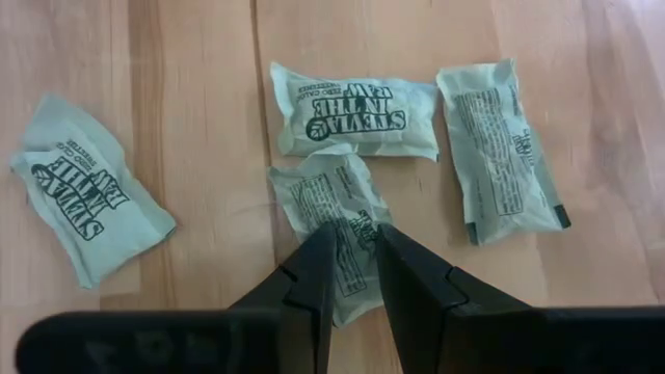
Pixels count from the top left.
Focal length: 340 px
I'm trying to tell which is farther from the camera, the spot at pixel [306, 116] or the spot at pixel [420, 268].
the spot at pixel [306, 116]
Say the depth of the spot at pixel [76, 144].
10.8 centimetres
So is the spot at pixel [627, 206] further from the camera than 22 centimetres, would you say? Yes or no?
no
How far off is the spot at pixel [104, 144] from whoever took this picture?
11.0 centimetres
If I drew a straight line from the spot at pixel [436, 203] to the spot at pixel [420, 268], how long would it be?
4.3 centimetres
